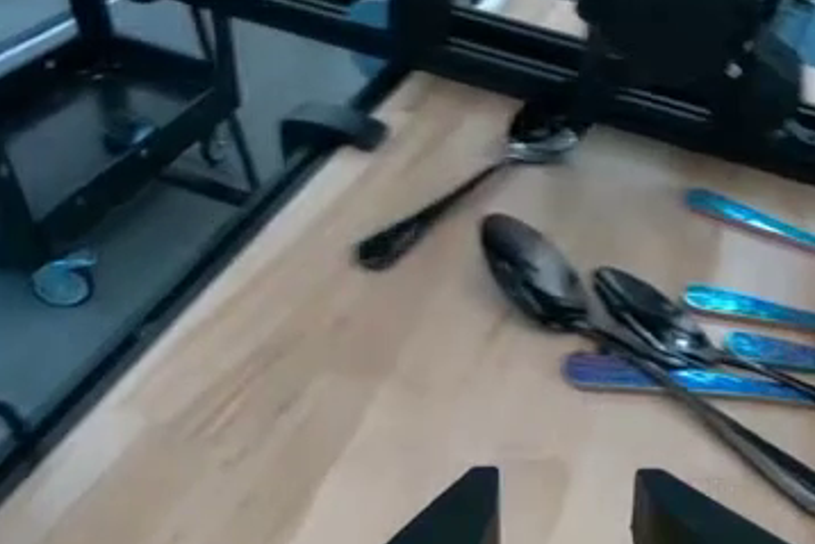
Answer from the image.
Determine how far the end effector tips are from the iridescent knife near (715, 205).

Approx. 36.2 centimeters.

Figure out the distance from the fingertips to the spoon near (533, 274).

Approx. 25.0 centimeters.

